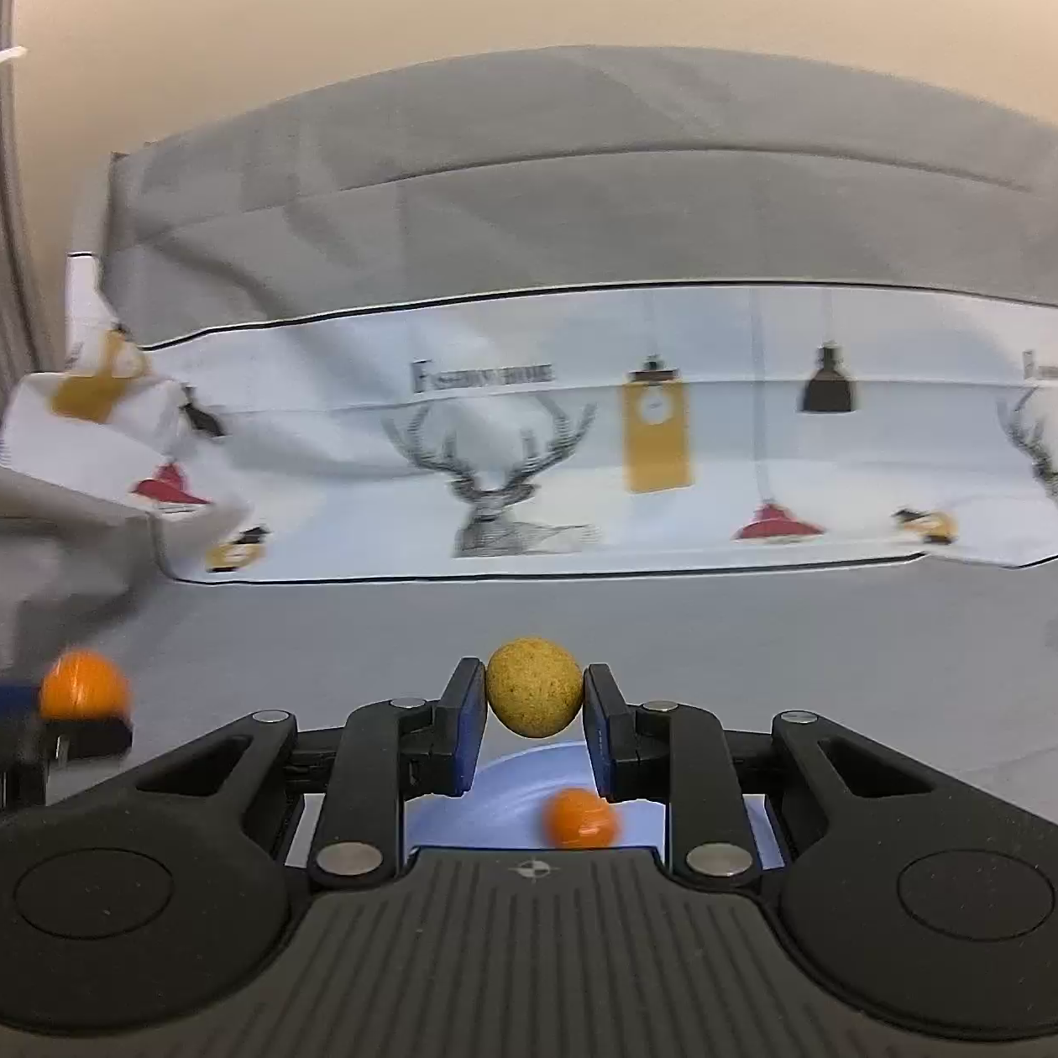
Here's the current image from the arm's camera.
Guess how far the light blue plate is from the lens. about 31 cm
